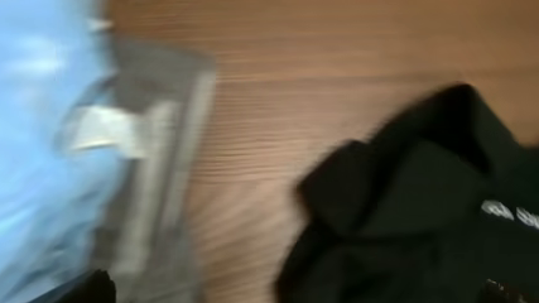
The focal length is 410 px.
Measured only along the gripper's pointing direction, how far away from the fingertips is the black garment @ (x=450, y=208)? 19.7 centimeters ahead.
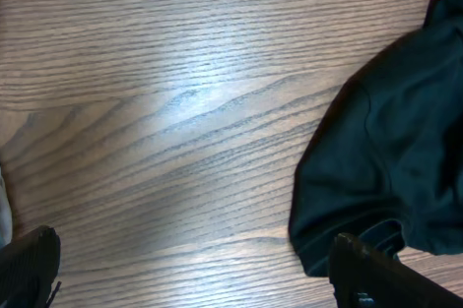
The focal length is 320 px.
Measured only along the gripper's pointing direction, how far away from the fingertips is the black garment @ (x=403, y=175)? 15.4 centimeters ahead.
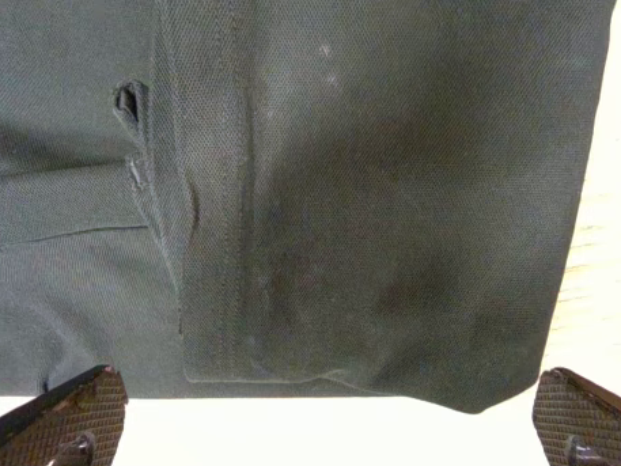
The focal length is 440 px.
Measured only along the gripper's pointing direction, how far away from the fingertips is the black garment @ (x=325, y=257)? 7.8 centimeters ahead.
